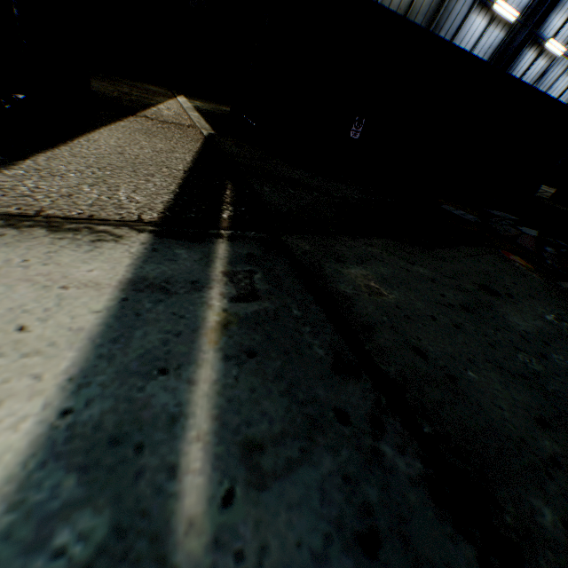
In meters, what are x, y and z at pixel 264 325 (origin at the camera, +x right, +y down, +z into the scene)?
(-0.12, 0.26, 1.76)

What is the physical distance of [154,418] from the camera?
1.16 m

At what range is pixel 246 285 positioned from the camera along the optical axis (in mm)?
2033

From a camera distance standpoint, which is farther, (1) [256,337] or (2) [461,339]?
(2) [461,339]

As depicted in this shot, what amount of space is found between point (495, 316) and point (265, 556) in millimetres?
2713

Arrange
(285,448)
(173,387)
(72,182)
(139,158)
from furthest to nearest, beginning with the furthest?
1. (139,158)
2. (72,182)
3. (173,387)
4. (285,448)

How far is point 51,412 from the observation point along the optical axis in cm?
108

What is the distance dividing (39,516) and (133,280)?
1185 millimetres

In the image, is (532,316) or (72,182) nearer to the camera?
(72,182)

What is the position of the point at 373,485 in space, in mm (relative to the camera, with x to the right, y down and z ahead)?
(367, 827, 1169)

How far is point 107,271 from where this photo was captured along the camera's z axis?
1783 mm

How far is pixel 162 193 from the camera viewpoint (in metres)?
2.92

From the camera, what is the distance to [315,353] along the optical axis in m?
1.67

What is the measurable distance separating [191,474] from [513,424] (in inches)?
69.2

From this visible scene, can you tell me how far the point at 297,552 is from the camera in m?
0.94

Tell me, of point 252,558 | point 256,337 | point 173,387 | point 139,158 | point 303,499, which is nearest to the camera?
point 252,558

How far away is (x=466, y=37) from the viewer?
41.6 feet

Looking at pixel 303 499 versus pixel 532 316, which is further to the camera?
pixel 532 316

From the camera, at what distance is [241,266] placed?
87.0 inches

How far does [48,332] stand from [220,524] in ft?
3.75

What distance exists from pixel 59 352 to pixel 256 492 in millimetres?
1040

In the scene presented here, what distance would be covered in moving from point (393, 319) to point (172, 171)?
3059 mm

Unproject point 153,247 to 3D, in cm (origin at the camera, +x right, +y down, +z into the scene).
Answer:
(-97, -27, 212)
